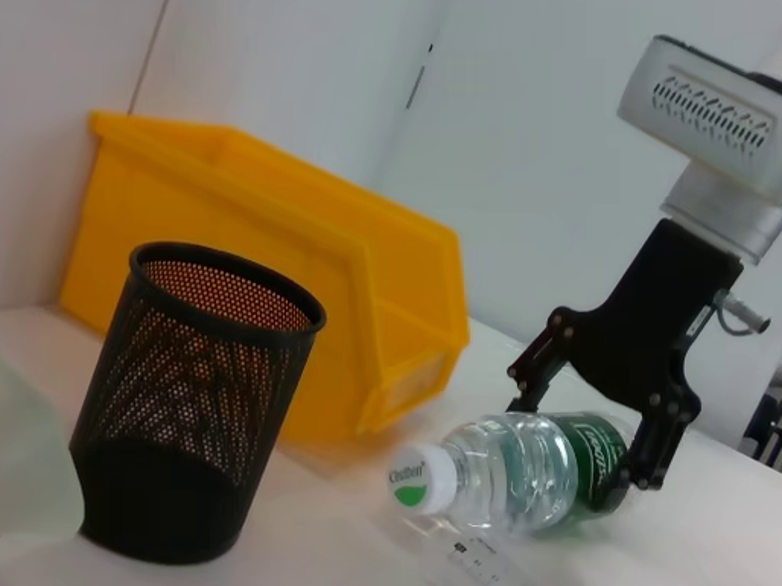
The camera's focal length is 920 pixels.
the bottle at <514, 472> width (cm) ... 6.0
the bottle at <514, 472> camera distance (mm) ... 473
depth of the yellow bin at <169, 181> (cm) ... 50.3
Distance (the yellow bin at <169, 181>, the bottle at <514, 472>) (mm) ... 238
